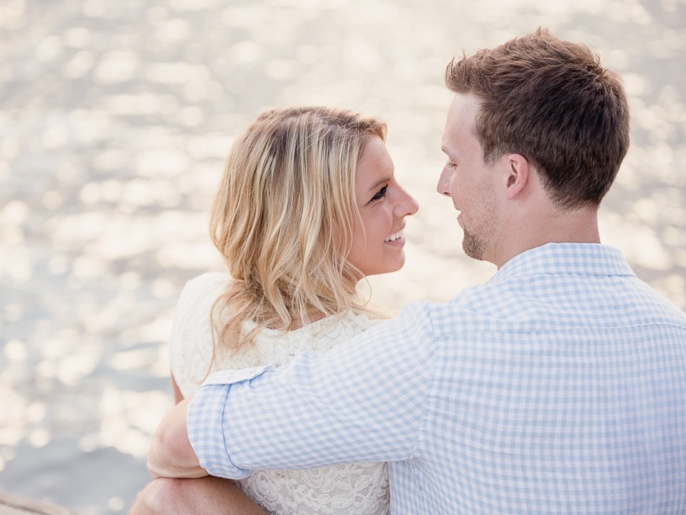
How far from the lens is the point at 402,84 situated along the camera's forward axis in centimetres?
927

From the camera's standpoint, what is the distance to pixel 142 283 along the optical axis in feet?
19.7

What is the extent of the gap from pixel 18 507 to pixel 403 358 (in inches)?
72.5

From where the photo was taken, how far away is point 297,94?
8.85 meters

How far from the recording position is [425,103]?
8865mm

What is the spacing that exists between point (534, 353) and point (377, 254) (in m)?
0.91

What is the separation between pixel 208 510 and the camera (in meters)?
2.05

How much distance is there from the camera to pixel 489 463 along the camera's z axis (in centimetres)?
166

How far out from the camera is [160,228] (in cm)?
672

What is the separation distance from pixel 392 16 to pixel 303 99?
2603mm

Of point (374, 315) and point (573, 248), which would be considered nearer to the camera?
point (573, 248)

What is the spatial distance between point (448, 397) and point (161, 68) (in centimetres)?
873

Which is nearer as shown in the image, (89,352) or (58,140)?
(89,352)

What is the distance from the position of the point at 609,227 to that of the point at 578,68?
534cm

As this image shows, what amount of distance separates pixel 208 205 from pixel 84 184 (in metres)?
1.08

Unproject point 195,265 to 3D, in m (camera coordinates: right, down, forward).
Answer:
(-1.05, 0.06, 6.27)

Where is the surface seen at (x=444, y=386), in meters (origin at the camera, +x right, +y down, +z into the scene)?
(0.19, 0.24, 1.62)

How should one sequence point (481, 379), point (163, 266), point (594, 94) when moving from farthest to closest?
point (163, 266) > point (594, 94) > point (481, 379)

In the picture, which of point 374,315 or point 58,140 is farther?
point 58,140

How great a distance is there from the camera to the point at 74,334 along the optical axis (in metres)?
5.35

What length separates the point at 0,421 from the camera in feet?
15.2

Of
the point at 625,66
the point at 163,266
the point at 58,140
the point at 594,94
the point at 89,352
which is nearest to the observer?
the point at 594,94

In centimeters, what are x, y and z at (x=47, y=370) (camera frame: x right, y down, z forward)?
(-170, 65, 504)
